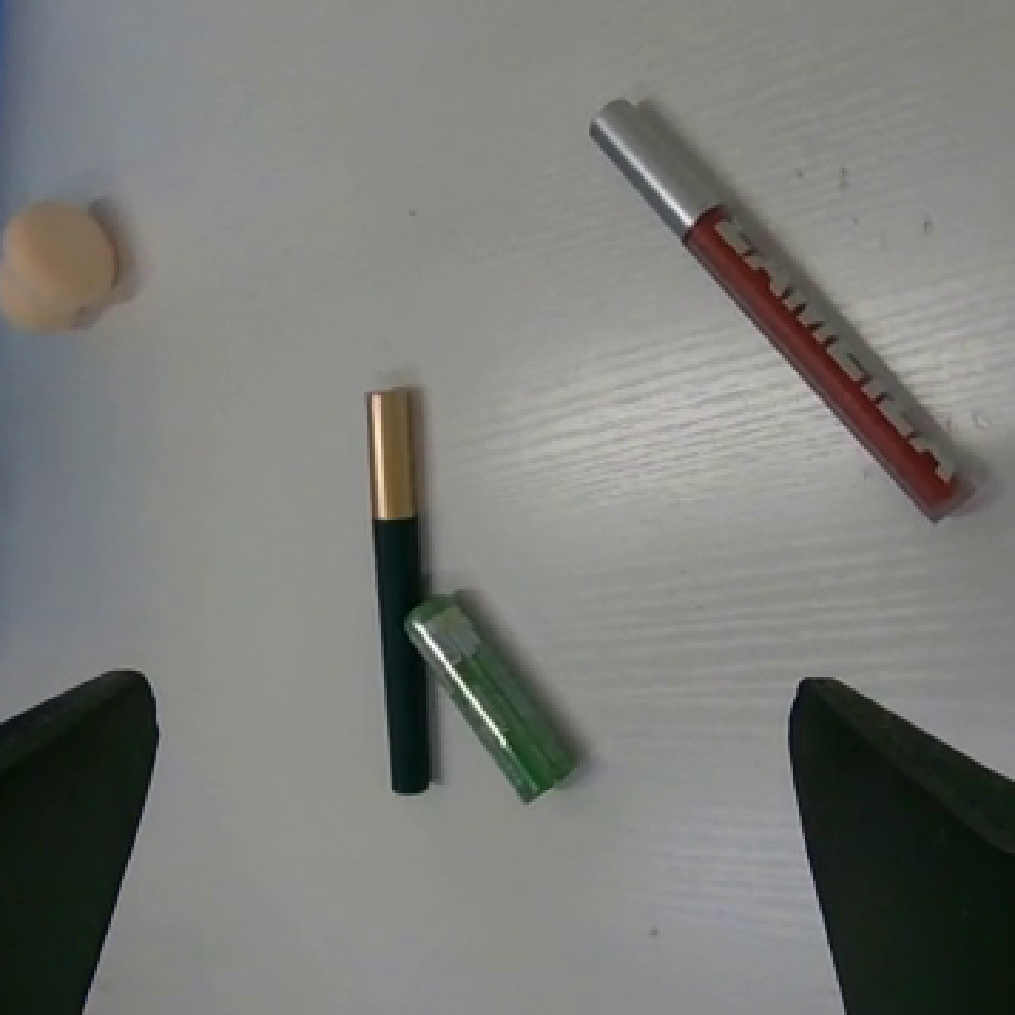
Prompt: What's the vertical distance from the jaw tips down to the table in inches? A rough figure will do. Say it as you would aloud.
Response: six inches

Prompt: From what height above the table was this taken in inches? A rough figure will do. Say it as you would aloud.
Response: eleven inches

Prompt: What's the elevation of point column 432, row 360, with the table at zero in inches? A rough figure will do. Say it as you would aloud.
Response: zero inches

